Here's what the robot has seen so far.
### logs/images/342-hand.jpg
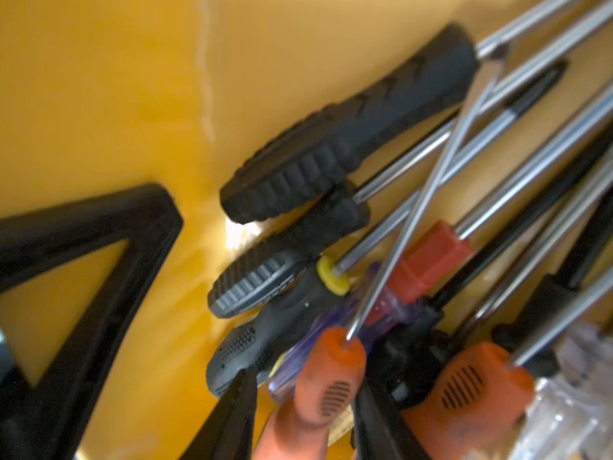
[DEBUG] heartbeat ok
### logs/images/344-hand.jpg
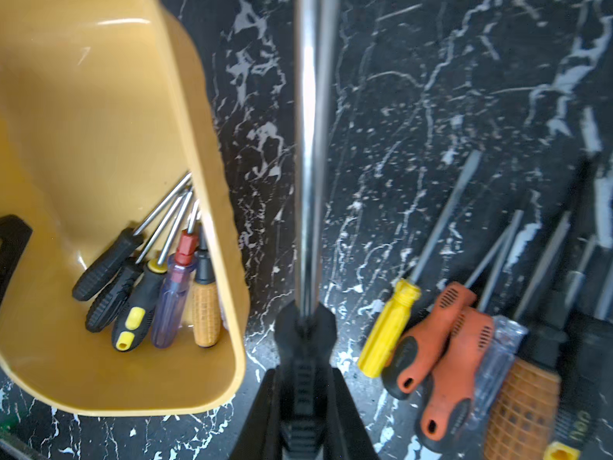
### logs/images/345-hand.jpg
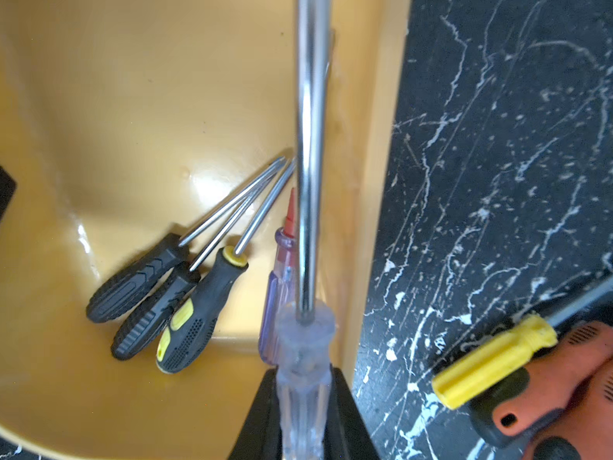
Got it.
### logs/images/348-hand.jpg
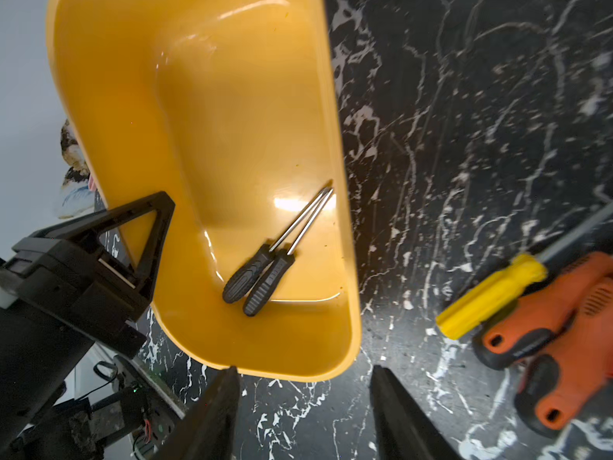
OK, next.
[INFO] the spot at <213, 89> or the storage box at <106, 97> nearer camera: the storage box at <106, 97>
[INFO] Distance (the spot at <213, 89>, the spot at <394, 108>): 14 centimeters
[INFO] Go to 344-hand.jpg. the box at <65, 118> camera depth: 17 centimeters
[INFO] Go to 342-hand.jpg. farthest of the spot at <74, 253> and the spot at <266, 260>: the spot at <266, 260>
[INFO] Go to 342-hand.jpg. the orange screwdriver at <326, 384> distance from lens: 8 centimeters
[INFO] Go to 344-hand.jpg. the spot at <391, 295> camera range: 19 centimeters
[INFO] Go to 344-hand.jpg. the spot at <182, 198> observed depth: 20 centimeters
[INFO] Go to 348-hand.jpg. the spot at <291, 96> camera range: 20 centimeters
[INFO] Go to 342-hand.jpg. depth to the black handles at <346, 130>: 7 centimeters
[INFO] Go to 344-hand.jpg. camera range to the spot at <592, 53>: 16 centimeters
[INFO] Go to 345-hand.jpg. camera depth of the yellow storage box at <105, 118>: 14 centimeters
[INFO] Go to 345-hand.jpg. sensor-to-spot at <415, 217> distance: 16 centimeters
